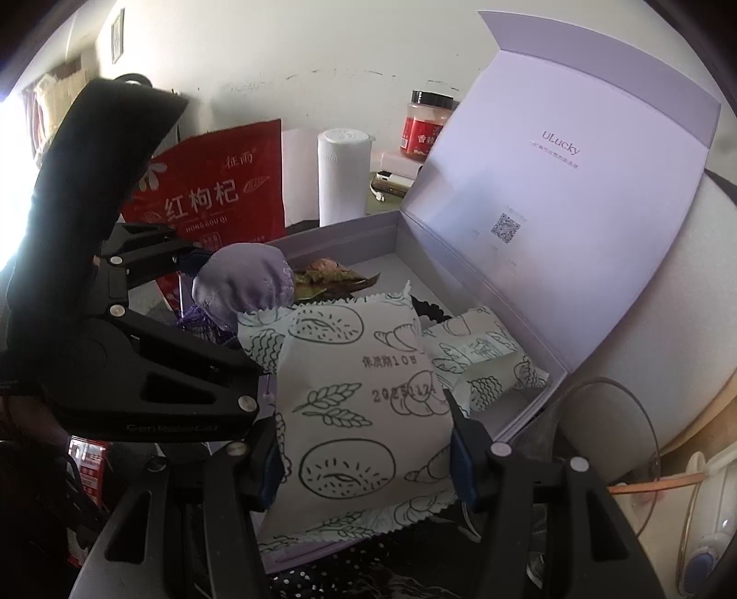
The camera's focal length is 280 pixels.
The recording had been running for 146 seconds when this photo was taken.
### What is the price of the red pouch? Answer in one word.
Unknown

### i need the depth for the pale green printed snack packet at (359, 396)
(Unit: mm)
83 mm.

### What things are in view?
There is an open lilac box, printed snack packets, a red pouch, a white cylinder, a jar with a black lid, a clear glass and a black gripper.

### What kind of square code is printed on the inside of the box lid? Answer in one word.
QR

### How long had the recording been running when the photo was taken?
It had been running for 146 seconds.

